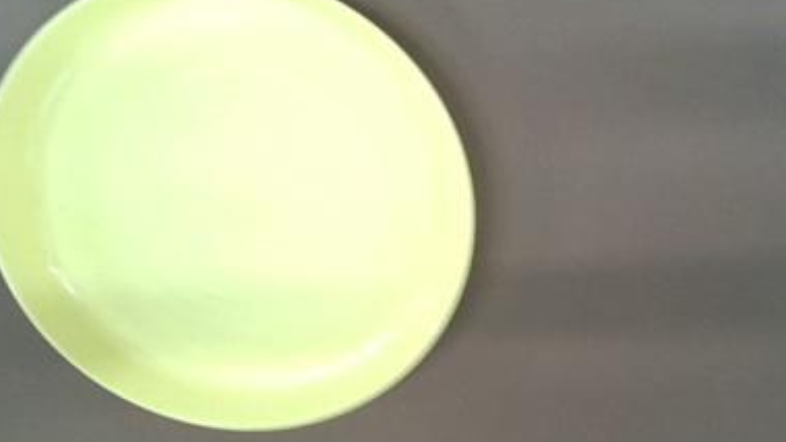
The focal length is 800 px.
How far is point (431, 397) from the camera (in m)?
0.35
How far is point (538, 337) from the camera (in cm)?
34.3
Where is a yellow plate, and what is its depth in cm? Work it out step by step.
Position in the image: (224, 172)
Opposite edges: (0, 84), (453, 310)
Size in the image = sqrt((453 - 0)^2 + (310 - 84)^2) = 506 px
True size ≈ 18.7 cm
Depth = focal length * true size / size in the image = 800 * 18.7 / 506 = 29.6 cm
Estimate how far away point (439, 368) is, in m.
0.35
